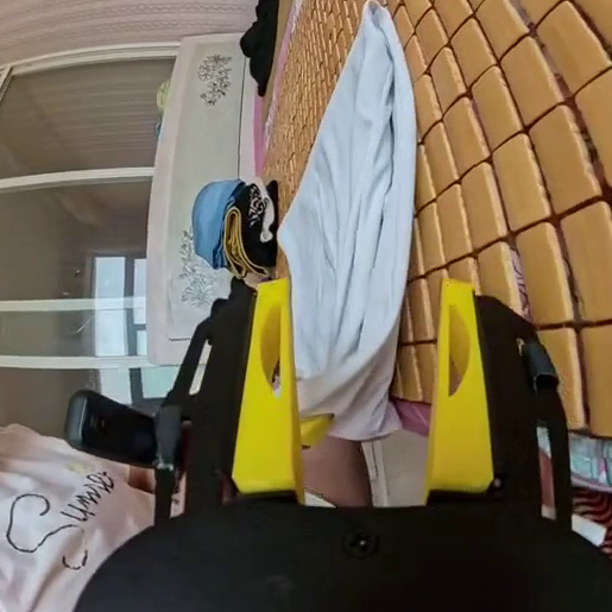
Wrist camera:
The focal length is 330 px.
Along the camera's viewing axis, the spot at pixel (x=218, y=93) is 1.3 metres out.
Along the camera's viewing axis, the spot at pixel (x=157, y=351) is 1.3 metres out.
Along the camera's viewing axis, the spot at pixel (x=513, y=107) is 0.1 metres out.
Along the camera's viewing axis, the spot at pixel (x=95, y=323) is 1.3 metres out.
